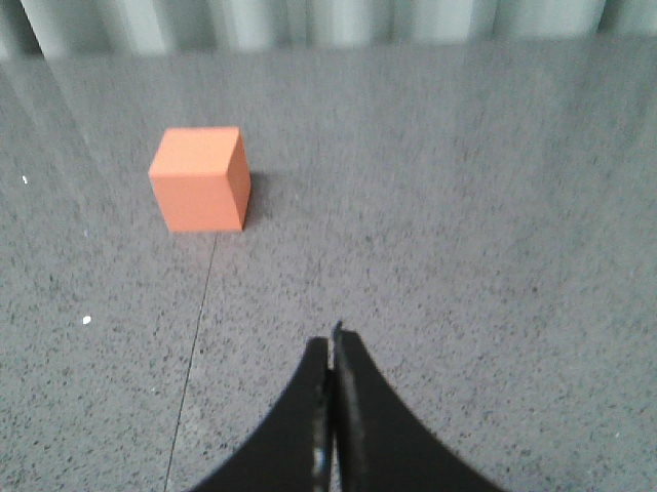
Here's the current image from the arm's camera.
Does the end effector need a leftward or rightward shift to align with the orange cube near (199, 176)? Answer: Left
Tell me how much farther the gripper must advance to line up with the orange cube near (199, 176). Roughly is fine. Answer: 27 centimetres
